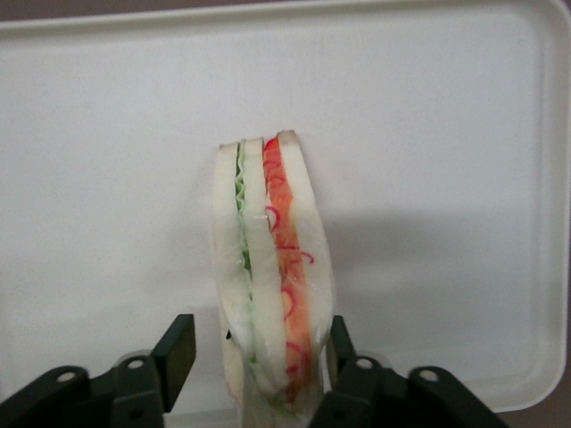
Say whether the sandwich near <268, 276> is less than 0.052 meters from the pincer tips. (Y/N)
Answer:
Y
